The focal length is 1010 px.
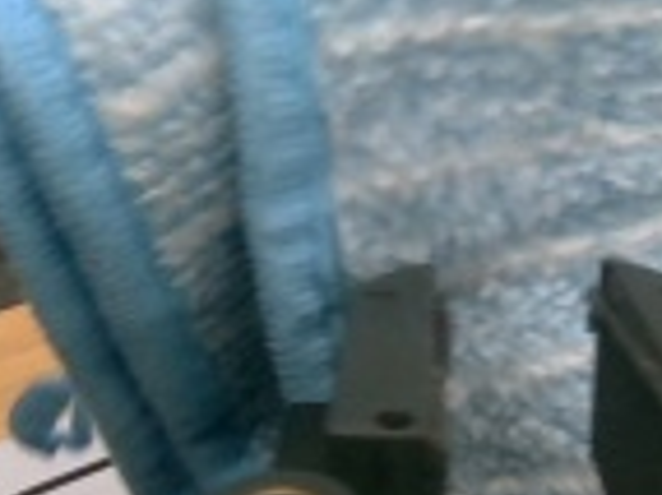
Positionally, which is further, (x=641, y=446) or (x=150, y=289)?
(x=150, y=289)

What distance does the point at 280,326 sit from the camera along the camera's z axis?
11.6 centimetres

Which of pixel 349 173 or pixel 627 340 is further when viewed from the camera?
pixel 349 173

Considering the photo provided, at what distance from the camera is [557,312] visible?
132mm

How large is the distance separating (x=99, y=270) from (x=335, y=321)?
0.027m

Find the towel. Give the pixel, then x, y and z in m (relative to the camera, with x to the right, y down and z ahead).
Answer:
(590,34), at (0.033, -0.027, 0.127)

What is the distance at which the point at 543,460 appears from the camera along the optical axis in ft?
0.417

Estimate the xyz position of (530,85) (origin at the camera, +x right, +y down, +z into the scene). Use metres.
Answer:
(0.025, -0.020, 0.126)

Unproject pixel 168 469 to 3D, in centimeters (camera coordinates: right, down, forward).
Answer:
(-2.0, 2.8, 12.8)

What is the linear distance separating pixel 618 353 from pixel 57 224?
6.3cm

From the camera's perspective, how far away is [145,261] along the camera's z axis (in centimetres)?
11.5

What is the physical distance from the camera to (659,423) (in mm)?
80

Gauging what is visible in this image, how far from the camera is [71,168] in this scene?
0.357 feet

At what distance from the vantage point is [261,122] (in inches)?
4.40

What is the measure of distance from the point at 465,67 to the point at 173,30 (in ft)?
0.114

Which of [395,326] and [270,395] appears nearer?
[395,326]

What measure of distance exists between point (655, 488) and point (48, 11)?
7.6 centimetres

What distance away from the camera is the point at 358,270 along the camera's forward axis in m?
0.117
